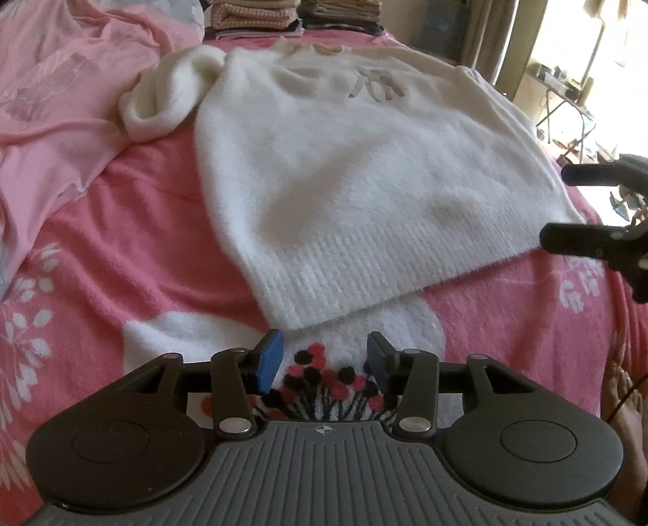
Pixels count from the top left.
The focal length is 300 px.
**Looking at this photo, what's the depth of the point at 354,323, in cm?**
17.2cm.

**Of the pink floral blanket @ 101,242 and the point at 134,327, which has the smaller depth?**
The point at 134,327.

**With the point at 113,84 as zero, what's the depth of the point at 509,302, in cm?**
-7.5cm.

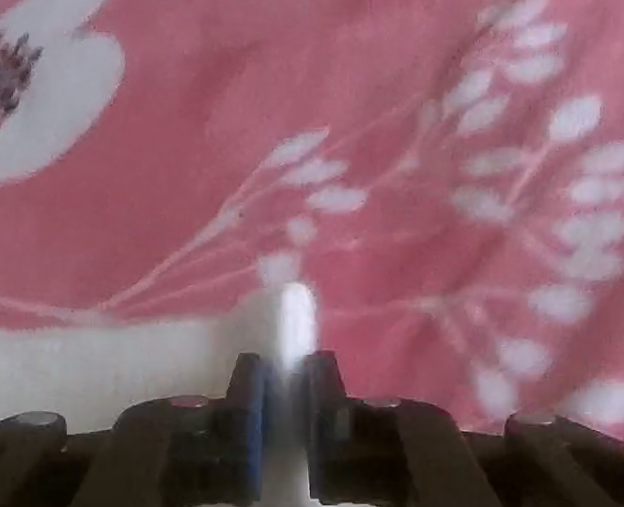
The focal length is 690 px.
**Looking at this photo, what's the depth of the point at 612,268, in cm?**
17.9cm.

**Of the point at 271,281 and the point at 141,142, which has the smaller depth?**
The point at 271,281.

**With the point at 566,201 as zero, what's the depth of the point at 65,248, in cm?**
6.9cm.

